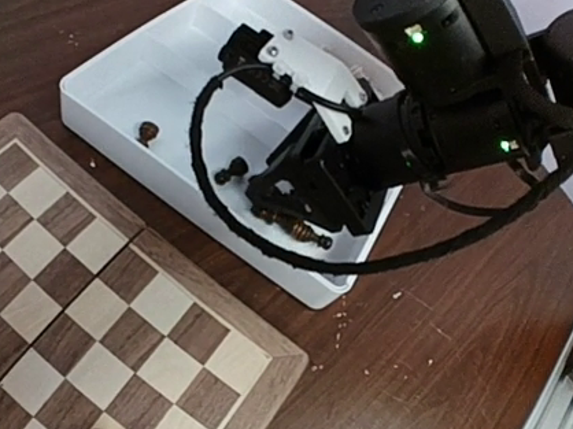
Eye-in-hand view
From the viewpoint of this photo, the spot at pixel 370,332 is 0.36 metres away.
From the viewpoint of this photo, the spot at pixel 395,363 is 0.35 metres away.
From the viewpoint of this photo, the spot at pixel 103,298 is 0.27 metres away.
From the viewpoint of this photo, the spot at pixel 65,348 is 0.25 metres away.
